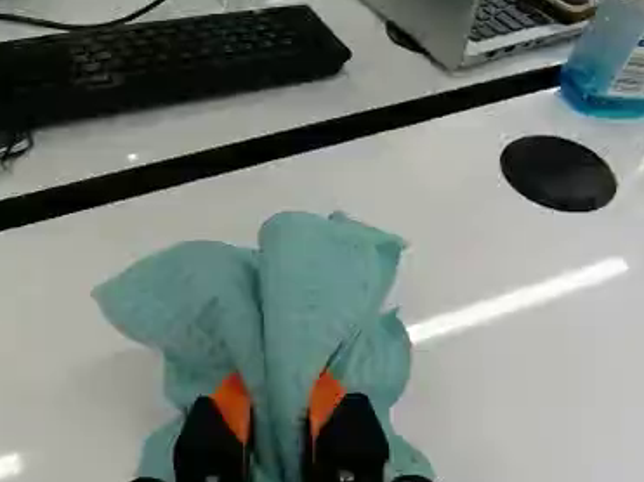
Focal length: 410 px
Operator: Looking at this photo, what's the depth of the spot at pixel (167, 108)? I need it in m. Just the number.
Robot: 0.389
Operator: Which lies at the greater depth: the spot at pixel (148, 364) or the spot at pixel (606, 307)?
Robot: spot at pixel (606, 307)
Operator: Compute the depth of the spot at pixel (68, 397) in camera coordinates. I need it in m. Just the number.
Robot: 0.221
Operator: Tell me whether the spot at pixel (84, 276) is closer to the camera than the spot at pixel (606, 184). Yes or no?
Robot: Yes
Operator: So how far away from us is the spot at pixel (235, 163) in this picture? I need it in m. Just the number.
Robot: 0.371
